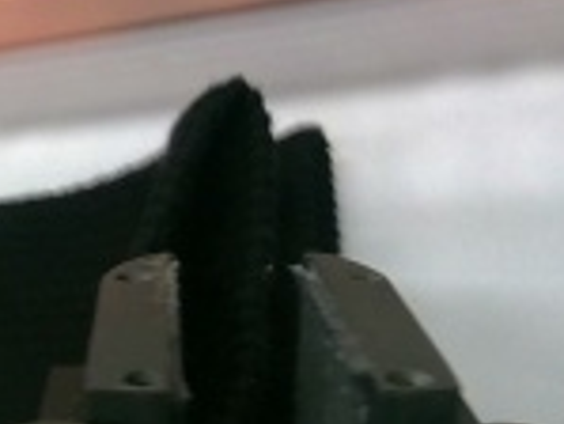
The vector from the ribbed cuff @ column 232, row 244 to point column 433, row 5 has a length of 3.3 inches.
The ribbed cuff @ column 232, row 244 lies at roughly 4.7 inches from the camera.
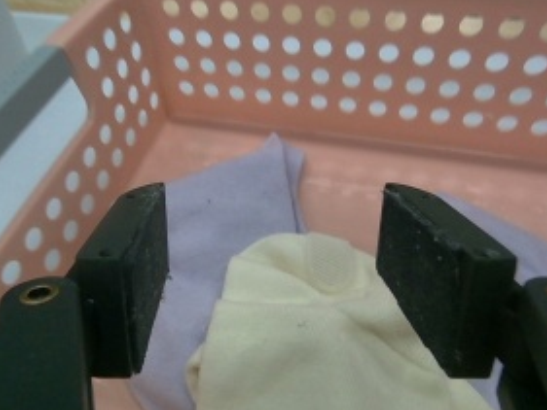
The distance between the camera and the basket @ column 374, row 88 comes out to 8.3 inches.
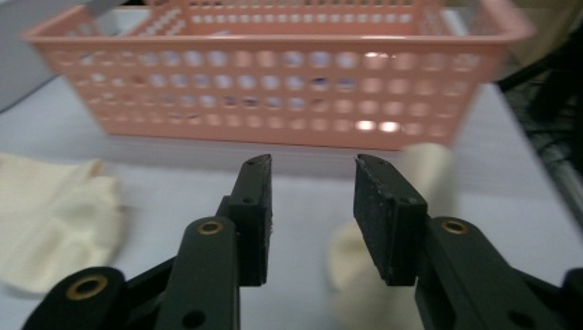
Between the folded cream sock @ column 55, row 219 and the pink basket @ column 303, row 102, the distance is 6.7 inches.
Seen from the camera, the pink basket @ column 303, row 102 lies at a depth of 7.4 inches.
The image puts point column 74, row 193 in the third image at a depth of 7.7 inches.
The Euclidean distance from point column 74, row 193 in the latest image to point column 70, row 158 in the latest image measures 1.9 inches.
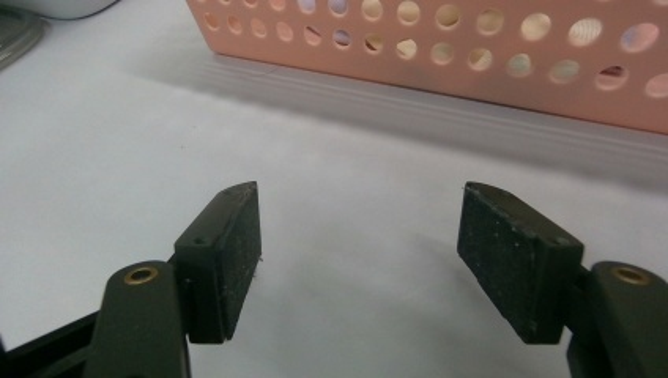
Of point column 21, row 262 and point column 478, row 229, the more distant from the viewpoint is point column 21, row 262.
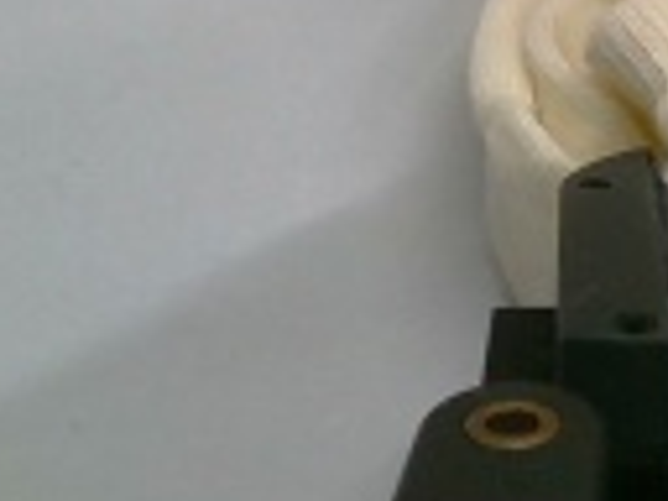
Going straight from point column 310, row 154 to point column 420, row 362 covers 1.0 inches.
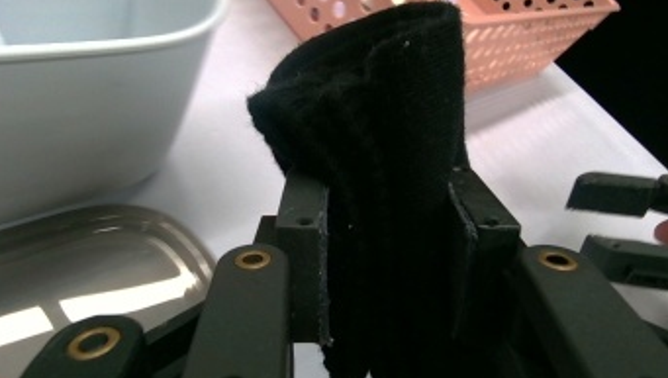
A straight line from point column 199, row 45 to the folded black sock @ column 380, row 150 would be 2.8 inches long.
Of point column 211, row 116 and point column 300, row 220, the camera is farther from point column 211, row 116.
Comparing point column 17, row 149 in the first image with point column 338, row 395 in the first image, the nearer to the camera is point column 338, row 395 in the first image.
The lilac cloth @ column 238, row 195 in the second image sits 7.6 inches from the camera.
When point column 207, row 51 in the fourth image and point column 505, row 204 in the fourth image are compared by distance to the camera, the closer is point column 505, row 204 in the fourth image.
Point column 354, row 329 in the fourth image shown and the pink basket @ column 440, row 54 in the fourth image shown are 4.4 inches apart.
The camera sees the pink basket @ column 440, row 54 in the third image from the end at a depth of 5.5 inches.
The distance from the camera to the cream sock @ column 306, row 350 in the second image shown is 5.3 inches.
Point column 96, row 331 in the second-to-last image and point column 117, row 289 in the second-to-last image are 0.2 inches apart.
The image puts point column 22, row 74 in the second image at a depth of 5.8 inches.
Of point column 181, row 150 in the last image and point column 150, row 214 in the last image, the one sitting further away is point column 181, row 150 in the last image.
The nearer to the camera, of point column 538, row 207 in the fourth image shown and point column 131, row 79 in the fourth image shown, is point column 538, row 207 in the fourth image shown.
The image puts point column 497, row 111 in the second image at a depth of 8.0 inches.
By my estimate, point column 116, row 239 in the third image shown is 6.8 inches from the camera.
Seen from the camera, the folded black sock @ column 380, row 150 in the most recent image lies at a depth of 3.4 inches.
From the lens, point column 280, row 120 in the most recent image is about 3.5 inches away.
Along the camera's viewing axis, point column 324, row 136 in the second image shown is 9.3 inches out.
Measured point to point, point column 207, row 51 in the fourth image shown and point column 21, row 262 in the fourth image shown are 5.5 inches apart.
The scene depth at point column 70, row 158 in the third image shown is 9.0 inches.
